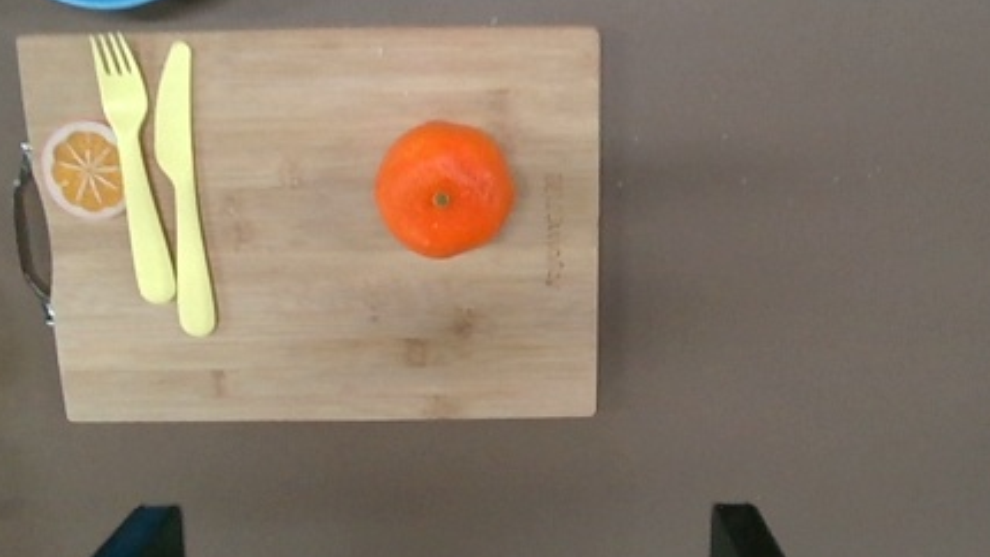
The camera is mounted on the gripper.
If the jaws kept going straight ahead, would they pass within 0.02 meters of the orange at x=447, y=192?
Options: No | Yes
No
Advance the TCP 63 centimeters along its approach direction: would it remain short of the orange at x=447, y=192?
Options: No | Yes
No
